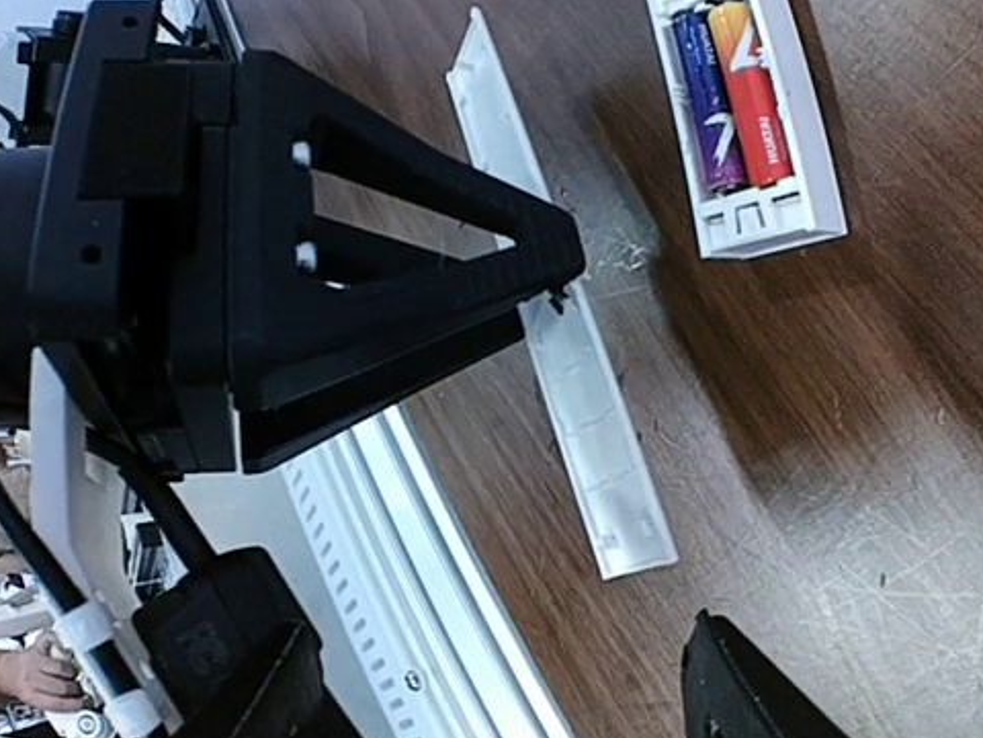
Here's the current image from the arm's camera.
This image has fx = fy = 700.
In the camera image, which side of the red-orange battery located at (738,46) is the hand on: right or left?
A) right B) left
B
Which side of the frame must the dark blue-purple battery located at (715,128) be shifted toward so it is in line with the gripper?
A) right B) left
B
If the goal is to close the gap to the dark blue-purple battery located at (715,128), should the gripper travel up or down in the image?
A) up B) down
A
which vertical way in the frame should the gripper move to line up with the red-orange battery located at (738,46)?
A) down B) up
B
